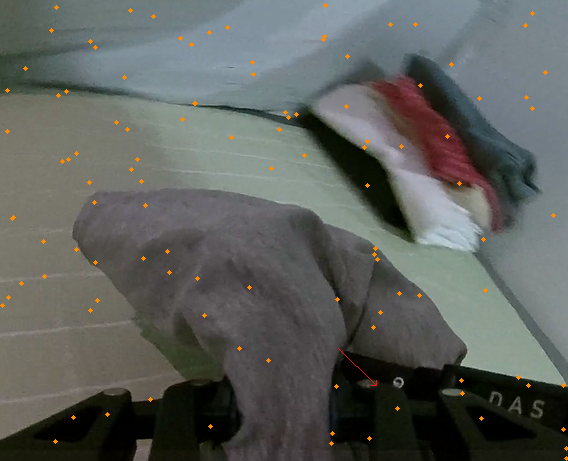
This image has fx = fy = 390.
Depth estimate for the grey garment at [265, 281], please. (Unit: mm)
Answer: About 117 millimeters.
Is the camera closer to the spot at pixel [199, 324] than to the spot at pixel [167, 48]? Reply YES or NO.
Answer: YES.
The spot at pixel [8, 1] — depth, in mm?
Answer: About 277 millimeters.
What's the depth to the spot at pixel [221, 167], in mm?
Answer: About 449 millimeters.
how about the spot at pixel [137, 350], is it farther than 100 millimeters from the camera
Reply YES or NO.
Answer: YES.
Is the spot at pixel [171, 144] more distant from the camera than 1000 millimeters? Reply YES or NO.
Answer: NO.
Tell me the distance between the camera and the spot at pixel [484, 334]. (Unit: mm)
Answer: About 446 millimeters.
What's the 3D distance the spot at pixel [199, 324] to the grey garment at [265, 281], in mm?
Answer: About 24 millimeters.
